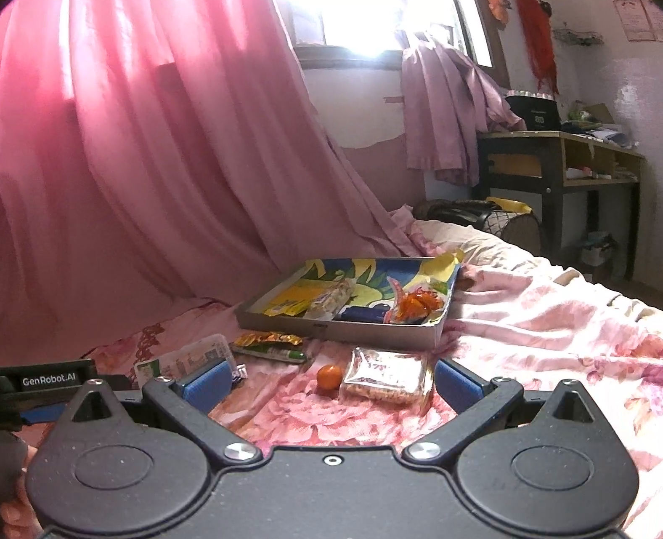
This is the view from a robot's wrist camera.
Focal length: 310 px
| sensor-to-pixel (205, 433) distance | 2 in |
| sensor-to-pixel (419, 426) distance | 12 in |
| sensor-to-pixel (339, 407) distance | 13 in |
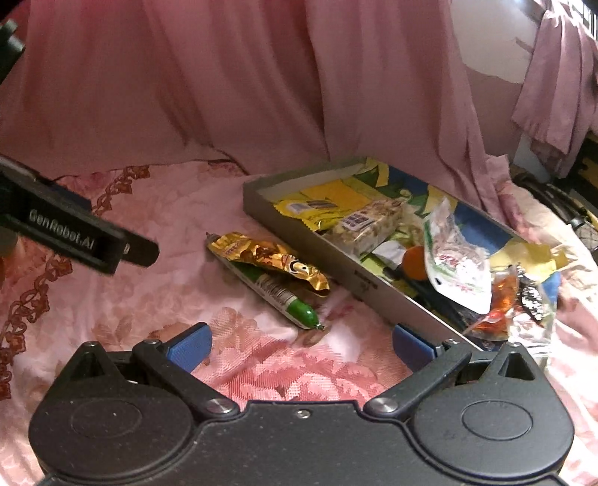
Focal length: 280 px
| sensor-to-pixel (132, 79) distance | 15 in |
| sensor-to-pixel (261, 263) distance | 9 in |
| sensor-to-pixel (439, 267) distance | 9 in |
